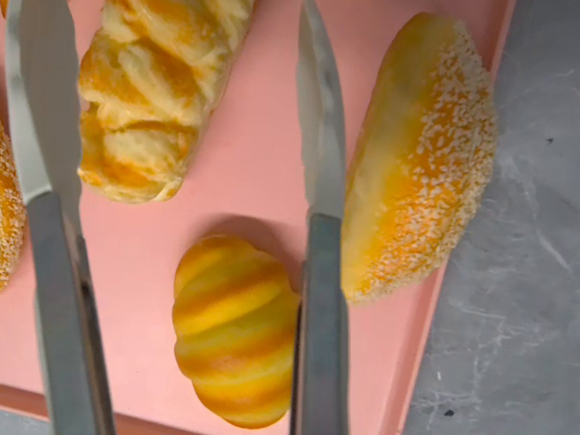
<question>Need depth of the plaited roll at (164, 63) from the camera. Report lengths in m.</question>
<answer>Estimated at 0.218 m.</answer>
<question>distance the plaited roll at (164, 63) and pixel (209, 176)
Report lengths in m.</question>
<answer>About 0.062 m, straight-line.</answer>
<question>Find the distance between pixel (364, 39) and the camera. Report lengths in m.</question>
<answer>That's 0.258 m.</answer>
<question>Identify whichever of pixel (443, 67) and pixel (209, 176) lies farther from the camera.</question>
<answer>Pixel (209, 176) is more distant.</answer>
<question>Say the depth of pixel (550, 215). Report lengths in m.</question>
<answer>0.268 m or so.</answer>
